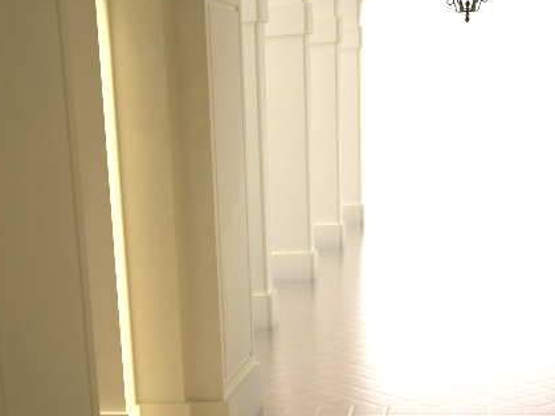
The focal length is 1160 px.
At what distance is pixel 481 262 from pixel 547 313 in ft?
14.9

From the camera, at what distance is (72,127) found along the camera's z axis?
602cm

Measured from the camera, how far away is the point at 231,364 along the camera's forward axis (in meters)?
9.66

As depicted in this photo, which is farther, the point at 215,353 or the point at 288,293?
the point at 288,293

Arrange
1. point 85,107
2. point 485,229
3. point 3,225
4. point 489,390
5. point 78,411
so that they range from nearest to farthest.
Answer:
point 3,225, point 78,411, point 85,107, point 489,390, point 485,229

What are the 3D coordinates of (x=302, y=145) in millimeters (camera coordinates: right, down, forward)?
(357, -896, 18162)

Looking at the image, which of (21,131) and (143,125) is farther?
(143,125)

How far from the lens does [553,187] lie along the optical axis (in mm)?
32154

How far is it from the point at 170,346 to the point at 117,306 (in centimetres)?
58

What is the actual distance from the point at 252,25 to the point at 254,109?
92 cm

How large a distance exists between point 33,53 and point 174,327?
4.04m

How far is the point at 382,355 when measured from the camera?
12.7 metres

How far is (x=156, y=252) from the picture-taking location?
9.20 meters

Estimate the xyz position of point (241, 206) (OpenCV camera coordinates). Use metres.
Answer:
(-0.31, -0.01, 10.25)

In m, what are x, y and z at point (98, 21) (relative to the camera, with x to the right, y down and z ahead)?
(-1.30, -1.31, 8.82)

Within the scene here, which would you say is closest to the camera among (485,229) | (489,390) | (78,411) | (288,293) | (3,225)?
(3,225)

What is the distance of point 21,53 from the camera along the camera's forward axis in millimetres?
5404

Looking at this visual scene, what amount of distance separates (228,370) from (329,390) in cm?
202

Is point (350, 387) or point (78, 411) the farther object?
point (350, 387)

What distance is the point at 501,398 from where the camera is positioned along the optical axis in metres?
10.7

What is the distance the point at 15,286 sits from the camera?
5.15 m

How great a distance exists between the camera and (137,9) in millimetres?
9048

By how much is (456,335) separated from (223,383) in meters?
4.95
